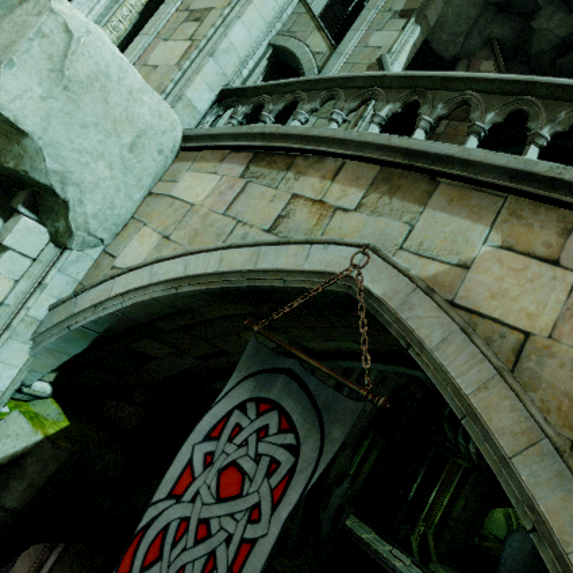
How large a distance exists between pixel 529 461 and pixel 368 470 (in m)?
18.8

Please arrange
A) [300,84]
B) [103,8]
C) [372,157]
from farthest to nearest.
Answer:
[103,8]
[300,84]
[372,157]

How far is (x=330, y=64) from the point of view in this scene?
12612 mm

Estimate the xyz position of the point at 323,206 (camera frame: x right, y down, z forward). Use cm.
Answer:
(48, -98, 524)

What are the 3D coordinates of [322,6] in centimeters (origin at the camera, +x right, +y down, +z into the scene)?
(137, -1015, 1557)

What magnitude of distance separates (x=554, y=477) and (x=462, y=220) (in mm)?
2393

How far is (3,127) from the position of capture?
19.0 feet

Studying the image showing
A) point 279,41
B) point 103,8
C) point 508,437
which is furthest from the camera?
point 279,41

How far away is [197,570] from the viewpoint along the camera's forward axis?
3.96 m

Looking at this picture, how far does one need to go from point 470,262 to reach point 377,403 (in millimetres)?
1587

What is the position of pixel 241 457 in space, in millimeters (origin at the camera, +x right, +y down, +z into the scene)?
(-408, 1636, 4200)

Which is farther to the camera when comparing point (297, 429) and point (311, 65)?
point (311, 65)

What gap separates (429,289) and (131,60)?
778 centimetres

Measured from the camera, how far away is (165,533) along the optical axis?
4372 millimetres

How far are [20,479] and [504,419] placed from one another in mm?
6618

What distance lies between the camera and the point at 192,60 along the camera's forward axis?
294 inches

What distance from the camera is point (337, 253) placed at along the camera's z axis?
4.67 m

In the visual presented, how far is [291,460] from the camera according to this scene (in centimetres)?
387

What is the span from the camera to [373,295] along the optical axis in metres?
4.26

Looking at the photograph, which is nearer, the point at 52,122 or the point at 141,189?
the point at 52,122

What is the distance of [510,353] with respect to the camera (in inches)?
135

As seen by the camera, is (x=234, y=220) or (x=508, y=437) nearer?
(x=508, y=437)

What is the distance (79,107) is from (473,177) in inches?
197
